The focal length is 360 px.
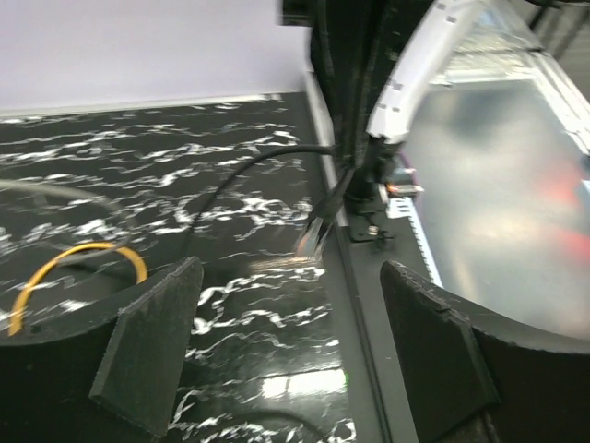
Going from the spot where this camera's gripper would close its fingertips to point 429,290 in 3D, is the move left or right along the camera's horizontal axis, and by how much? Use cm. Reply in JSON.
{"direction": "right", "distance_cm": 4.2}

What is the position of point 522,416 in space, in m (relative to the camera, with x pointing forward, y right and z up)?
(0.064, 0.041, -0.034)

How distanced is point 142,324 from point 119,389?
0.67 inches

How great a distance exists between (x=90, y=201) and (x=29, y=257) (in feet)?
0.387

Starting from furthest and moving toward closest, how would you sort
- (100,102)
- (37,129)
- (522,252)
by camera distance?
1. (100,102)
2. (37,129)
3. (522,252)

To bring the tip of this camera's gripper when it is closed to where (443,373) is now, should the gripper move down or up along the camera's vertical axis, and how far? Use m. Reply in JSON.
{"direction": "down", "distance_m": 0.019}

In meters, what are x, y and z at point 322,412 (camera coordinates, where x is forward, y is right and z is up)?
(0.446, 0.032, -0.233)

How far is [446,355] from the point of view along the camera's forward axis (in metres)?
0.092

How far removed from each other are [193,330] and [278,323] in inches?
4.61

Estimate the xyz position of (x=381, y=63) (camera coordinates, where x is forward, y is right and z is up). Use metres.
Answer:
(0.180, 0.043, 0.081)

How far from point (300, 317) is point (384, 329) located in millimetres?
118

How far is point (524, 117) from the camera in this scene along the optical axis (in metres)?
0.730

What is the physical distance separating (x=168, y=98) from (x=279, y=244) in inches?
16.06

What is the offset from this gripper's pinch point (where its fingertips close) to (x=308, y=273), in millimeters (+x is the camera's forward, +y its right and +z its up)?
(389, 20, -53)

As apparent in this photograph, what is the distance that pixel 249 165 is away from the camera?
0.622 m

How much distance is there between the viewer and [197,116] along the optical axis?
0.689m

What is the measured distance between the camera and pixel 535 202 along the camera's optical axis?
0.623 meters

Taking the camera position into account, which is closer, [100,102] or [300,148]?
[300,148]

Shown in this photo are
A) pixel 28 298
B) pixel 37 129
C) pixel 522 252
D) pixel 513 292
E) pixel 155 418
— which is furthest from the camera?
pixel 37 129

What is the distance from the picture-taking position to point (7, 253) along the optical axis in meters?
0.532

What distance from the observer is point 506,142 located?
0.692m

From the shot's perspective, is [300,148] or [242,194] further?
[300,148]

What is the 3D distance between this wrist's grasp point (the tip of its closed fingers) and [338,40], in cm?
11.2

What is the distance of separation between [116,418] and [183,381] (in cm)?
41.6

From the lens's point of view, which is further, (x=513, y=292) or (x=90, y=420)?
(x=513, y=292)

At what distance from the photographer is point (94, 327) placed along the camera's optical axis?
0.077 metres

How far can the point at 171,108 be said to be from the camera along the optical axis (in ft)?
2.289
